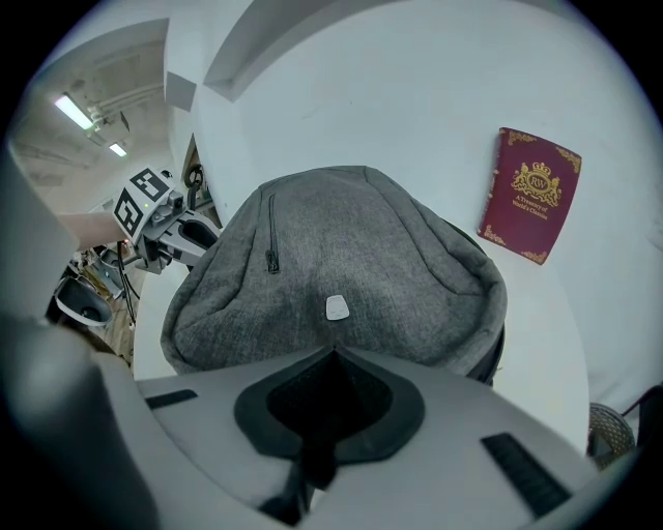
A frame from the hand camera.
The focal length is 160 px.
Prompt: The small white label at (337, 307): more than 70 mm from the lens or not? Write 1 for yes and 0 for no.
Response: 1

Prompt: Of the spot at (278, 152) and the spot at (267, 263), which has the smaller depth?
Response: spot at (267, 263)

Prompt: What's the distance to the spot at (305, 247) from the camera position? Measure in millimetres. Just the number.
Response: 181

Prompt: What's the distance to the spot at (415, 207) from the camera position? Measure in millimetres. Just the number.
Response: 207

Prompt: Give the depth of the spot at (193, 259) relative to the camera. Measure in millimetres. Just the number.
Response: 179

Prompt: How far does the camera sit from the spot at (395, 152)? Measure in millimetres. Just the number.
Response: 316

